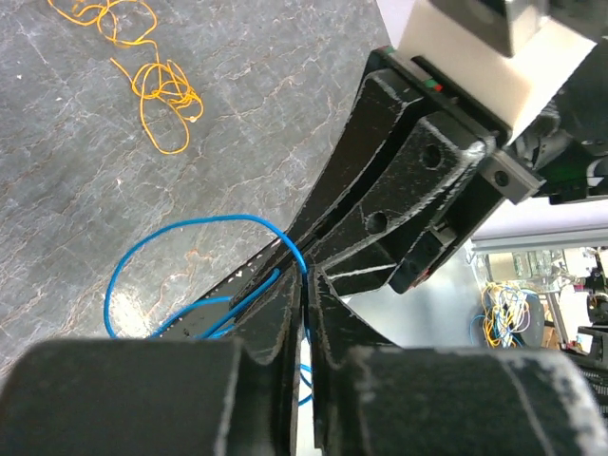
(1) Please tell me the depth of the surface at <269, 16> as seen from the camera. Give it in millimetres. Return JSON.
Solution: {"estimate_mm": 454}
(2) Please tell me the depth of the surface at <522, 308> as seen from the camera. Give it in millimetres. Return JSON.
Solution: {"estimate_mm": 956}
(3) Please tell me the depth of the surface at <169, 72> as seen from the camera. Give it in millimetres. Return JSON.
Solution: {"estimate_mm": 350}
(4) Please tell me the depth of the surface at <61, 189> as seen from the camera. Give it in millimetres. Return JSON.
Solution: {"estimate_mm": 276}
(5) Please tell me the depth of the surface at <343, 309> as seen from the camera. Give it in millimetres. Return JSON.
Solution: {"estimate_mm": 101}
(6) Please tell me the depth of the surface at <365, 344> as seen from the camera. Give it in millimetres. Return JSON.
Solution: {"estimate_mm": 77}
